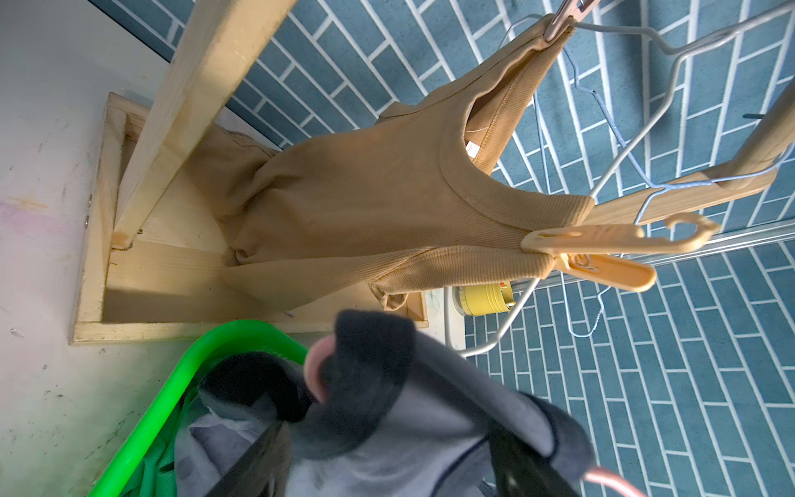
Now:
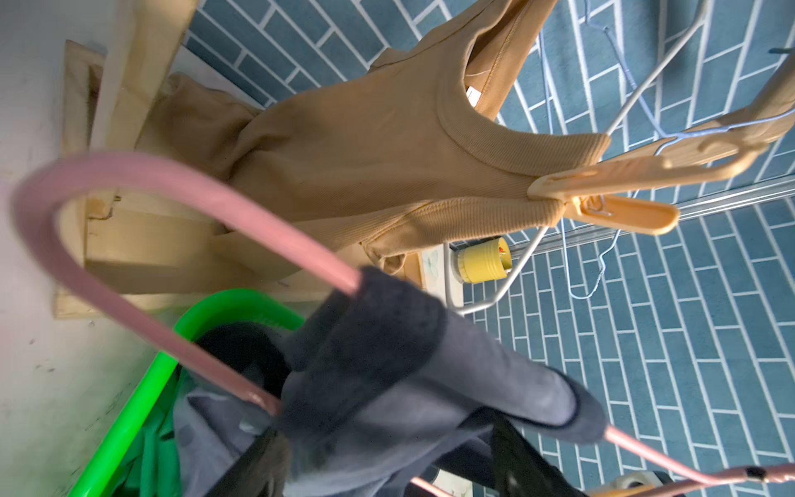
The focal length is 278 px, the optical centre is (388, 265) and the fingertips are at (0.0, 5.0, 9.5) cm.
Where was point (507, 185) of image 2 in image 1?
[503, 236]
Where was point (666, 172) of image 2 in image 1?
[638, 241]
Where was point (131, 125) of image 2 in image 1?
[165, 174]
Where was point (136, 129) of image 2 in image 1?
[168, 177]
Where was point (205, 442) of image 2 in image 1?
[203, 476]
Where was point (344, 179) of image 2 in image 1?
[352, 220]
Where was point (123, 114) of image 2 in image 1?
[159, 166]
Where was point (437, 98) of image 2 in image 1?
[439, 151]
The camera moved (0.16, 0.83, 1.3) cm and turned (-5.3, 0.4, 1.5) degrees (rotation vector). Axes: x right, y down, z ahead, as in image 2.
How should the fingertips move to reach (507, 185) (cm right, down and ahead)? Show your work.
Same point in image 1: (503, 236)
Lens distortion: small, but non-square pixels can throw off triangulation
Depth: about 16.1 cm
Right of the camera: about 6.9 cm
Down from the camera: about -4.4 cm
From the fingertips = (right, down, depth) - fingertips = (6.9, -4.4, 16.1) - (0.0, 5.0, 9.5) = (6.9, -9.4, 6.6) cm
Is that point where the fingertips would close? no
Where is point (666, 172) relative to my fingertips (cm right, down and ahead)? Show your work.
Same point in image 1: (638, 241)
Lens distortion: small, but non-square pixels can throw off triangulation
Depth: about 9.4 cm
Right of the camera = (x - centre x) * depth / focal length = (666 - 388) * 9.4 / 278 = 9.4 cm
Down from the camera = (y - centre y) * depth / focal length = (172 - 265) * 9.4 / 278 = -3.1 cm
From the fingertips = (right, down, depth) - fingertips = (9.4, -3.1, 9.4) - (0.0, 5.0, 9.5) = (9.4, -8.1, -0.1) cm
Is that point where the fingertips would close? no
